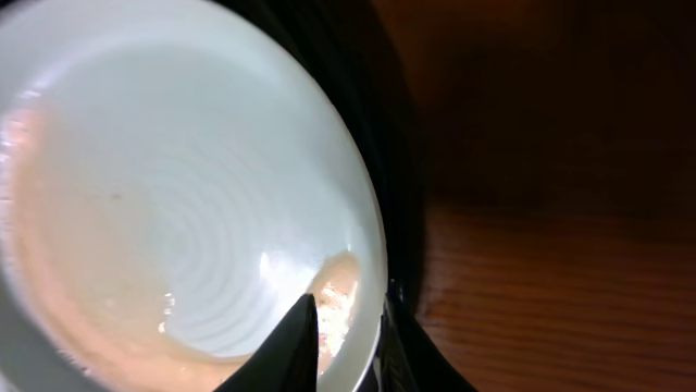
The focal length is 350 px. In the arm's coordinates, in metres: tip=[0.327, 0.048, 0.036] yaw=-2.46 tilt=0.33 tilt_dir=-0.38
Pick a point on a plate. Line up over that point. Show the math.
Plate: pixel (164, 185)
Spot straight below the gripper: (363, 267)
Offset right in the picture: about -0.086 m
Offset up in the picture: about 0.030 m
Picture right, in the arm's axes = (cos(yaw), sin(yaw)) = (cos(-2.46), sin(-2.46)) = (-0.777, -0.630)
Picture up, in the arm's axes = (-sin(yaw), cos(yaw)) = (0.630, -0.777)
Move = offset right * picture right + offset up * picture up = -0.086 * (-0.777, -0.630) + 0.030 * (0.630, -0.777) = (0.086, 0.031) m
Goal = tip + move = (0.327, 0.048) + (0.086, 0.031) = (0.413, 0.079) m
Distance to move = sqrt(0.086^2 + 0.031^2) = 0.091 m
Lined up before the move (within 0.02 m)? 0.091 >= 0.02, so no
